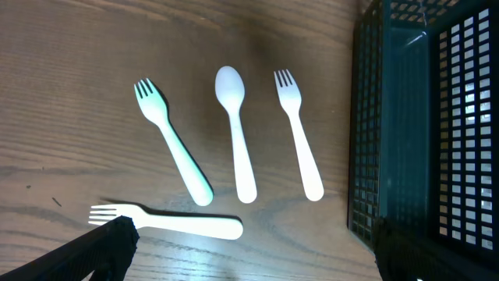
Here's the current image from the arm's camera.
To center on the fork at x=288, y=92, the arm must translate right.
In this image, the spoon at x=229, y=86 sits on the gripper's left.
The fork at x=288, y=92 is at a depth of 11.8 inches.
